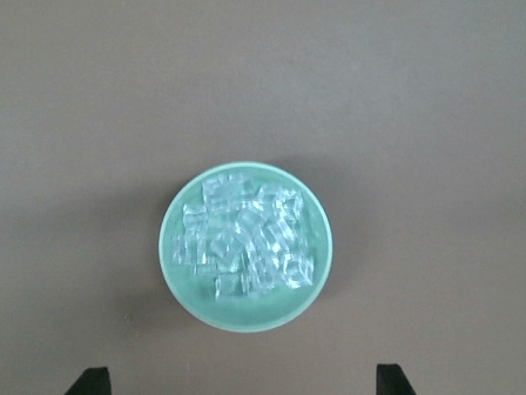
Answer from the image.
- The green bowl width? Tell me briefly.
- I'd say 5.4in.
- I want to know how far the green bowl is from the camera. Tell me briefly.
- Somewhere near 14.8in.
